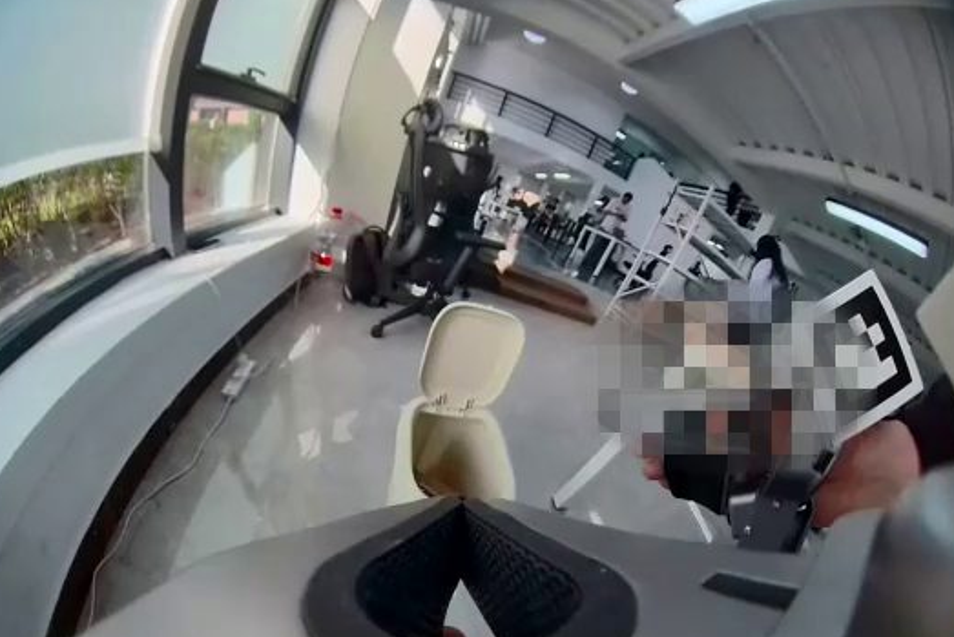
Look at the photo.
Prompt: Width of the lid at (477, 342) please. Round it. Spell it out.
Response: Eighteen centimetres.

